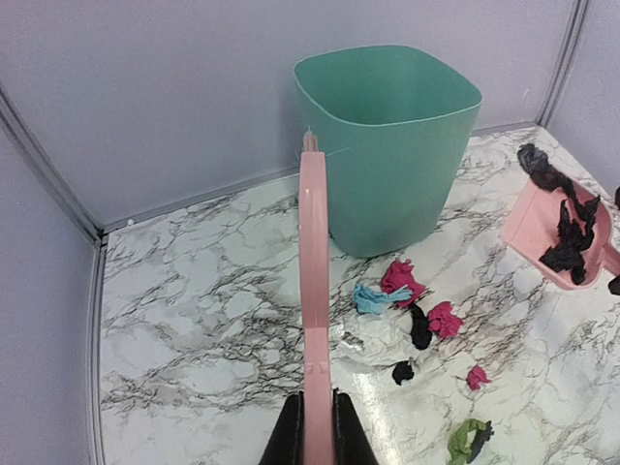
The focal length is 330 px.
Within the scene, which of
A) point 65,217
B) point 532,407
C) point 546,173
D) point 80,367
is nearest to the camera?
point 546,173

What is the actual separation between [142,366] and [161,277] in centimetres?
16.0

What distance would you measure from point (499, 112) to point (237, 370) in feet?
2.638

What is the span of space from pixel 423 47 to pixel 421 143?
1.117ft

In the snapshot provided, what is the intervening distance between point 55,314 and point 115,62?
431mm

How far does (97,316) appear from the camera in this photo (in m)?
0.495

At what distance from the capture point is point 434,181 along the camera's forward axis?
0.395m

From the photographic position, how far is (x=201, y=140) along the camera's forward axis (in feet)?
1.826

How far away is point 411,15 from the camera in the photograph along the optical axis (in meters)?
0.470

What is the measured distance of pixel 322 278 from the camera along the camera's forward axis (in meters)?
0.105

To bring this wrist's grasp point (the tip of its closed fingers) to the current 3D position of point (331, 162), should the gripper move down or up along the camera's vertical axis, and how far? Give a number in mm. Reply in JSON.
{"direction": "up", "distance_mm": 141}

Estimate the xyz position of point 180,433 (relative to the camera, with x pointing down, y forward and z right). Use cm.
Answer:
(26.7, 36.8, -18.6)

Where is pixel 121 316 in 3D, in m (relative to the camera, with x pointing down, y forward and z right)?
(0.132, 0.481, -0.333)

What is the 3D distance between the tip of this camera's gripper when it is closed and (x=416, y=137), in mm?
291

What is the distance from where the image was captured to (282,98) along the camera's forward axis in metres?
0.539

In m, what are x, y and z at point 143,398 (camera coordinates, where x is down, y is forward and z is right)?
(0.236, 0.397, -0.254)

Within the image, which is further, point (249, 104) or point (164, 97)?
point (249, 104)

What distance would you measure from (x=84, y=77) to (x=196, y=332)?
1.474 ft

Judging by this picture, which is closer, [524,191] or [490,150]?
[524,191]

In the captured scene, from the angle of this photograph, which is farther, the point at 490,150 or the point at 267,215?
the point at 490,150

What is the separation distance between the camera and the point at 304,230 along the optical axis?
107 millimetres

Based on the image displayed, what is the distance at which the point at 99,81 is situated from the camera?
0.406 metres

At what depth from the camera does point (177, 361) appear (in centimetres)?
43.1

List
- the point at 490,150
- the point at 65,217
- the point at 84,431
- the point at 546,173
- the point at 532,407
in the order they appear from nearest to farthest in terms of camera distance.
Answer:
the point at 546,173 < the point at 532,407 < the point at 84,431 < the point at 65,217 < the point at 490,150

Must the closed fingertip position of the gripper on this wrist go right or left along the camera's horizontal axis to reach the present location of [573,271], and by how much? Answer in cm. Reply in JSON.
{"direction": "right", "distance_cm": 28.1}

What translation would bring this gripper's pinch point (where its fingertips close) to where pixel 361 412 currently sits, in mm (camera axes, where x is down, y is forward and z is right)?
(169, 283, 57)

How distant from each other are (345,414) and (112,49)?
0.553 metres
